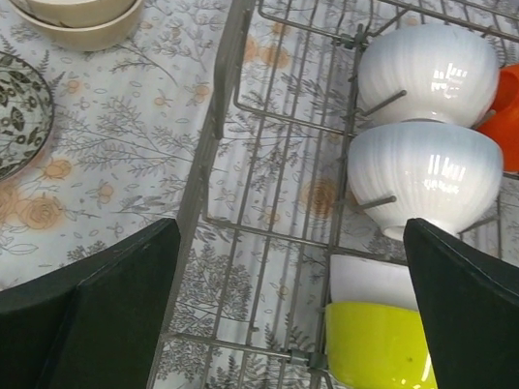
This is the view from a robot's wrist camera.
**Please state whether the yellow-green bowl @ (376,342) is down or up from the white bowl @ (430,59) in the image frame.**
Down.

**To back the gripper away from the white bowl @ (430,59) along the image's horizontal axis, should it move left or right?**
Left.

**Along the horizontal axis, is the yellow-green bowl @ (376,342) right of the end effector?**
Yes.

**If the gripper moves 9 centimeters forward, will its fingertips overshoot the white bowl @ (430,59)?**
No.

